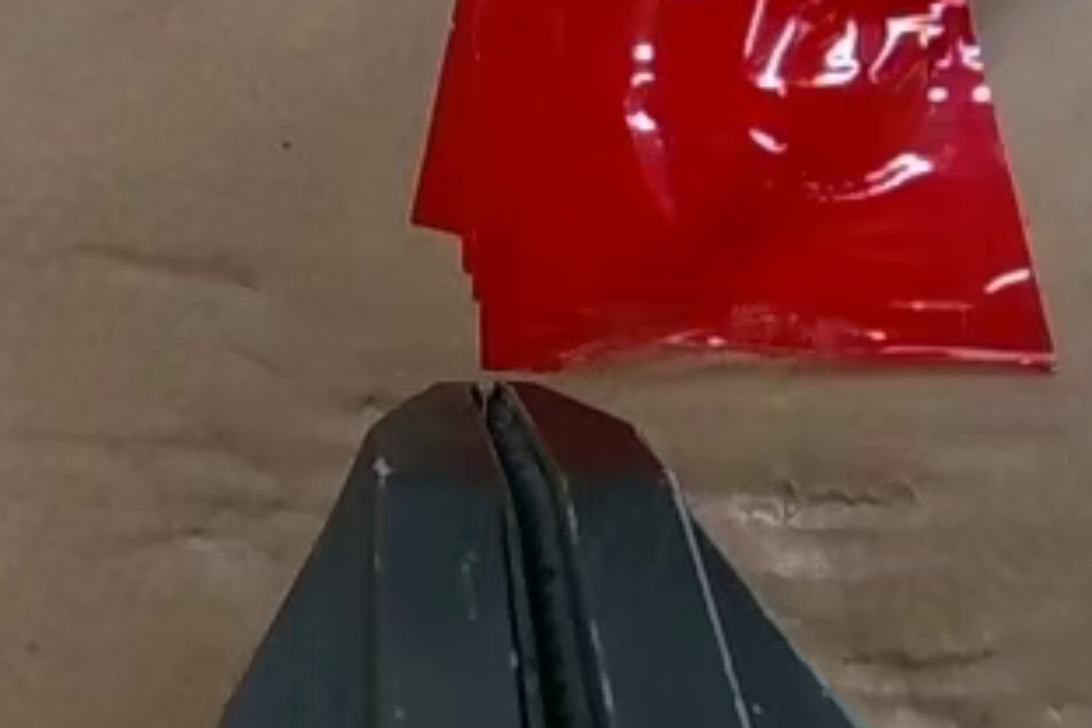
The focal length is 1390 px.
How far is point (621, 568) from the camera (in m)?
0.068
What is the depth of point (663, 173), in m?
0.118
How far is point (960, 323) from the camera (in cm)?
11.1
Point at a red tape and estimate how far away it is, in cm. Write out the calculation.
Position in the image: (712, 138)
Edges: (428, 143), (998, 139)
Size in pixels = sqrt((998 - 428)^2 + (143 - 139)^2) = 570 px
Physical size: about 5.0 cm
Depth = focal length * physical size / size in pixels = 1390 * 5.0 / 570 = 12.2 cm
